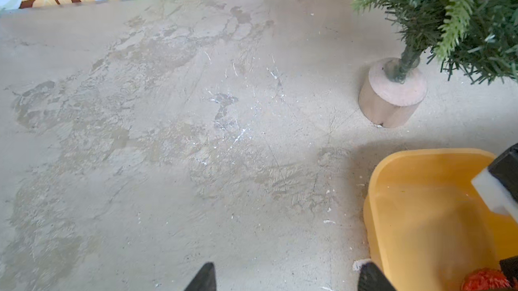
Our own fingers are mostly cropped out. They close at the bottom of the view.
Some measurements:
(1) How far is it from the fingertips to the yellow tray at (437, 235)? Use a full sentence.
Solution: The gap between the jaw tips and the yellow tray at (437, 235) is about 268 millimetres.
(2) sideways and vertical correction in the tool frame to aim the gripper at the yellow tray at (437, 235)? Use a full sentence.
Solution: The in-plane displacement from the gripper axis to the yellow tray at (437, 235) amounts to 166 millimetres right and 146 millimetres down.
